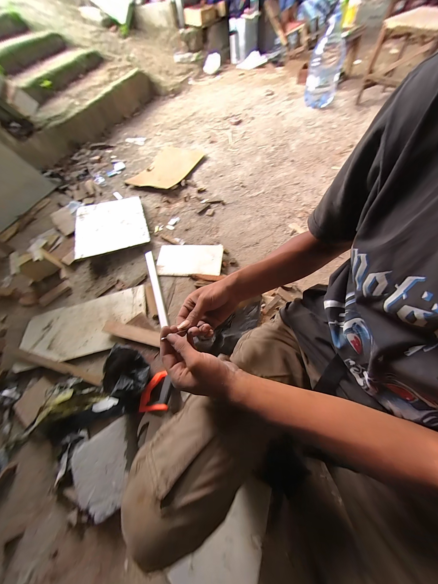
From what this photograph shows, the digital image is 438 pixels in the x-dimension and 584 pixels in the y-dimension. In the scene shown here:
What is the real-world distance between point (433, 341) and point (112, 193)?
67.30 inches

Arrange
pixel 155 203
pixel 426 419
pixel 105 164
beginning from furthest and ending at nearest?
pixel 105 164
pixel 155 203
pixel 426 419

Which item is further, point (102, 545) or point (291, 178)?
point (291, 178)

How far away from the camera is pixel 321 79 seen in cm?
155.7

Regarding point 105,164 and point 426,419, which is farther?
point 105,164

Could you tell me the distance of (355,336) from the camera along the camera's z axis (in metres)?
0.293

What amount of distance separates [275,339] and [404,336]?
19.4 cm

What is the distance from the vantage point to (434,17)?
4.065 feet

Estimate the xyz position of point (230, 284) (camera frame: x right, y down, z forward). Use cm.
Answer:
(2.2, -1.4, 35.2)

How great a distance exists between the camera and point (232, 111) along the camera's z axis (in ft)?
6.144

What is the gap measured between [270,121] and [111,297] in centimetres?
197.8

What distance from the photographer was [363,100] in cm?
163.6

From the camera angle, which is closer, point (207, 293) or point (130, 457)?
point (207, 293)

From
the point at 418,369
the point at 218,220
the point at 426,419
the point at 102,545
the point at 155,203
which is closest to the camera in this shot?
the point at 418,369

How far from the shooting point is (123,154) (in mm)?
1656

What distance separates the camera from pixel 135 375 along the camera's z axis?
2.112 feet

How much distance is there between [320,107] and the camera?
169.7 centimetres

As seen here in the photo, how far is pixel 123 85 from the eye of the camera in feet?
6.233

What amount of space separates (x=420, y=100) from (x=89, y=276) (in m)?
1.195

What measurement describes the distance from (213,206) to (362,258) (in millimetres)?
1109

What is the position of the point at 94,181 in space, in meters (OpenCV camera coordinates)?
(-0.939, -0.836, 1.450)

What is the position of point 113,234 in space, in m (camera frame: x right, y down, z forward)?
(-0.579, -0.317, 1.049)

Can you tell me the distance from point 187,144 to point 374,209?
6.303 feet
